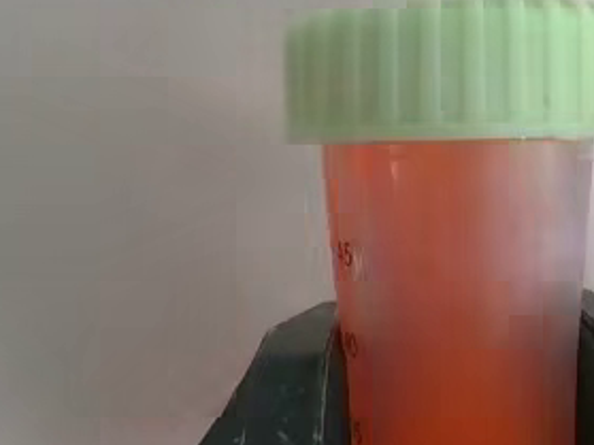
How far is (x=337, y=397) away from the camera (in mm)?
79

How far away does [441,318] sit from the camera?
2.94 inches

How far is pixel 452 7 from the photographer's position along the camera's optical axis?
0.069 metres

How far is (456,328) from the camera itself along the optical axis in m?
0.074

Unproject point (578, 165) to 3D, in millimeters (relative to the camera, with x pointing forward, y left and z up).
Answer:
(76, -26, 5)

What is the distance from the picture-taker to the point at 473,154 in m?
0.072

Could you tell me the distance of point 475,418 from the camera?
7.5cm

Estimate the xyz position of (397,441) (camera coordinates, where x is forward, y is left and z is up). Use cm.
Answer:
(7.9, -1.0, -2.1)

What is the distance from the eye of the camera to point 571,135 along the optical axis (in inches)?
2.82

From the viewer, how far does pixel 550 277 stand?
75 millimetres

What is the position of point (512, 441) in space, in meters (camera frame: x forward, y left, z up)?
(0.076, -0.020, -0.020)

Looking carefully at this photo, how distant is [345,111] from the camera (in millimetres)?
73
